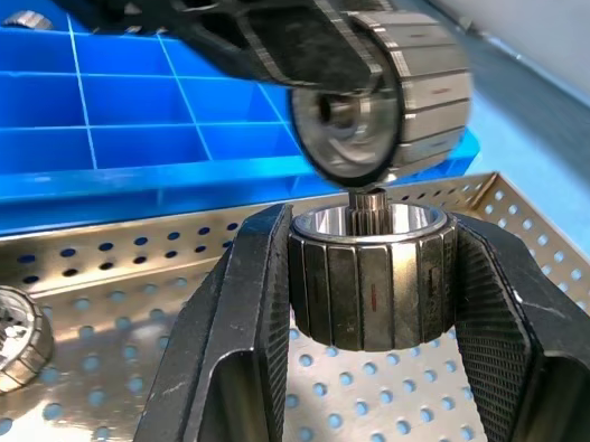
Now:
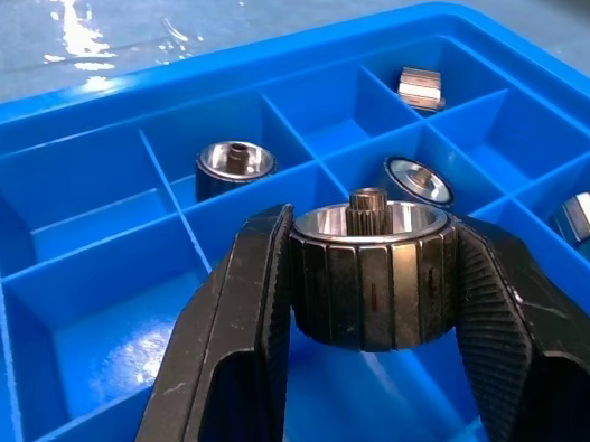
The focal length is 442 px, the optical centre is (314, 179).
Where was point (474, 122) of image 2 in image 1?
hidden
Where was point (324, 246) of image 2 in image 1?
on the gripper
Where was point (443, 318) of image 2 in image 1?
on the gripper
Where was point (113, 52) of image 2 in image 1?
out of view
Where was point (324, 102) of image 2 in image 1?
hidden
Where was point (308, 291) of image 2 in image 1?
on the gripper
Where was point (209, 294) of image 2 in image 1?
on the gripper
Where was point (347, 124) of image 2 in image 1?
hidden
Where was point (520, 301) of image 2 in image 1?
on the gripper
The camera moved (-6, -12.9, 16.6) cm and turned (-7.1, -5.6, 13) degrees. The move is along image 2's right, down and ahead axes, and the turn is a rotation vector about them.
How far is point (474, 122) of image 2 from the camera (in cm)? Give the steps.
In image 1: hidden, so can't triangulate
Estimated depth ≈ 21.9 cm
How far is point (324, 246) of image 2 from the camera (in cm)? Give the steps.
In image 1: it moves with the camera, so can't triangulate
Estimated depth ≈ 8.0 cm
